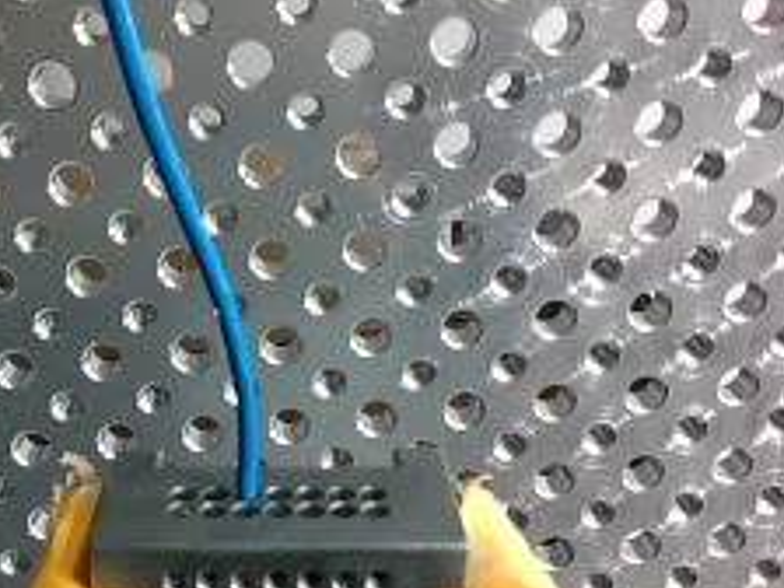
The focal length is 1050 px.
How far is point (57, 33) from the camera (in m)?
0.21
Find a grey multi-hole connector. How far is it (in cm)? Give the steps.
Position in the image: (323, 558)
Edge pixels: (92, 545), (463, 540)
Apparent size = √((463 − 92)² + (545 − 540)²) = 371 px
Real size ≈ 4.3 cm
Distance = focal length × real size / apparent size = 1050 × 4.3 / 371 = 12.2 cm
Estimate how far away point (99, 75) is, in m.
0.21
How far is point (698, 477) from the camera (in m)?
0.25
